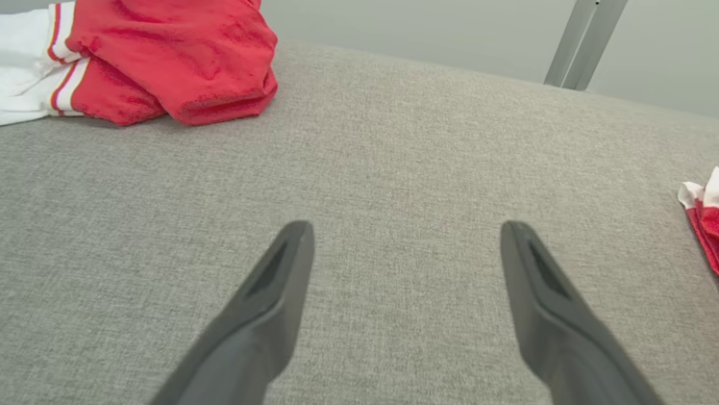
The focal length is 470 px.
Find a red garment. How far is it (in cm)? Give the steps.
Pixel: (176, 31)
Edge pixels: (49, 48), (275, 43)
Span in the image = sqrt((275 - 49)^2 + (48 - 43)^2) = 226 px
Actual span: about 13.2 cm
Depth = focal length * actual span / span in the image = 470 * 13.2 / 226 = 27.5 cm
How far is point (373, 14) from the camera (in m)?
0.702
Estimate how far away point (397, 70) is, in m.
0.400
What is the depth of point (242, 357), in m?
0.073
